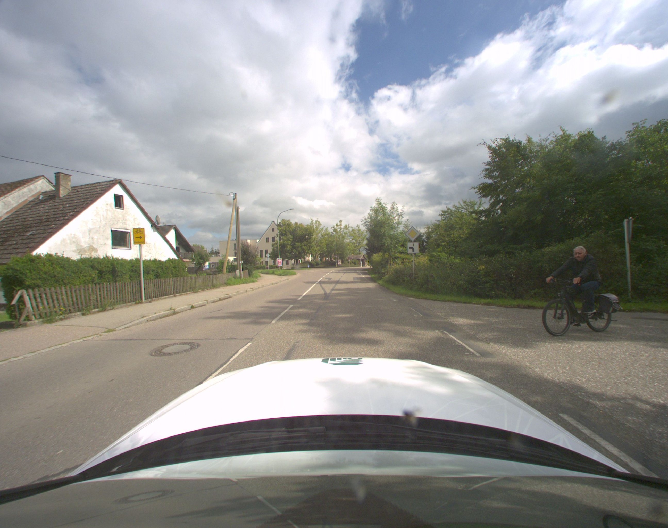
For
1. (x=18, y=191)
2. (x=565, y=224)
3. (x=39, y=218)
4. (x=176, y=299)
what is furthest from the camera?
(x=18, y=191)

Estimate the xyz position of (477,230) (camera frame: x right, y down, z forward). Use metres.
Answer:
(8.49, -1.96, 15.27)

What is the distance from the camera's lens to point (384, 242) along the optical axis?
727 inches

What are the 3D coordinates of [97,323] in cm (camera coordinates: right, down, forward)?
(-611, 153, 633)

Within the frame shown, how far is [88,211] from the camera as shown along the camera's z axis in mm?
14370

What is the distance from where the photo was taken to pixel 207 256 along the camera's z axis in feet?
108

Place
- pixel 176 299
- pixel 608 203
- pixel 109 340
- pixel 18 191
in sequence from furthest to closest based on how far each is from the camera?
1. pixel 18 191
2. pixel 608 203
3. pixel 176 299
4. pixel 109 340

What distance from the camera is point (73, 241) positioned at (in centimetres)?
1364

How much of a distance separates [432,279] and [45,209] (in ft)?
76.1

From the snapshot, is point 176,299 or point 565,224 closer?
point 176,299

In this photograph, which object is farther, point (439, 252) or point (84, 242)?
point (439, 252)

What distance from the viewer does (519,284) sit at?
33.0 ft

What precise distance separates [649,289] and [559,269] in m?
5.46

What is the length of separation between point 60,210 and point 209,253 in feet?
60.5

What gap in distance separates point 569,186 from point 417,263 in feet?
28.8

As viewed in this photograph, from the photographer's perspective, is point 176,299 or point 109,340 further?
point 176,299

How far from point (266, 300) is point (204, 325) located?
4.39 meters

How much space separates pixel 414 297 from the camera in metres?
11.1

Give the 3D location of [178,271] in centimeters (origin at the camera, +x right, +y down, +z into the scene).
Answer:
(-902, 50, 1406)

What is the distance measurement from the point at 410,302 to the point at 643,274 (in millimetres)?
7955

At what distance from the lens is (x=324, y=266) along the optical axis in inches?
2719

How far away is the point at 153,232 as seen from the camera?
17909 millimetres

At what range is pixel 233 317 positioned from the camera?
291 inches
